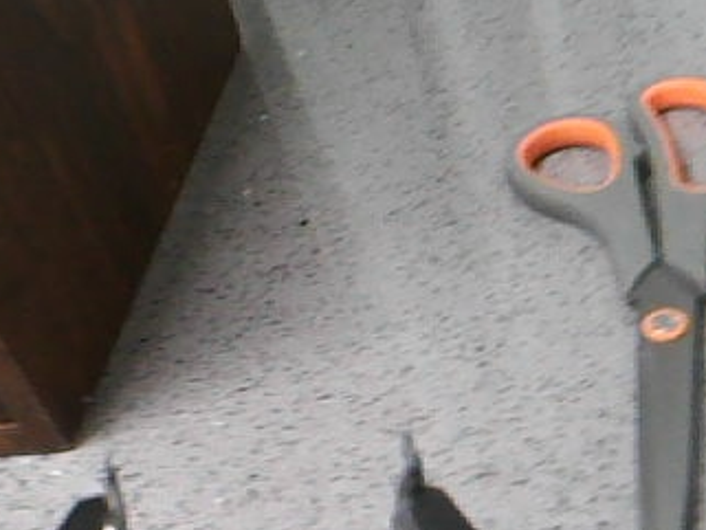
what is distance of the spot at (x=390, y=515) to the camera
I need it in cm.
28 centimetres
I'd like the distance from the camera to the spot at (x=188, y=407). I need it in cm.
33 centimetres
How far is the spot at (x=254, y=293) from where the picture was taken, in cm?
37 centimetres
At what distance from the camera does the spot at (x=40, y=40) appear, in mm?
327 millimetres
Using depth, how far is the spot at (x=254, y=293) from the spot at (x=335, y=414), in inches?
3 inches
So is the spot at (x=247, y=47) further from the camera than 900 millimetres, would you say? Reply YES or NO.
NO
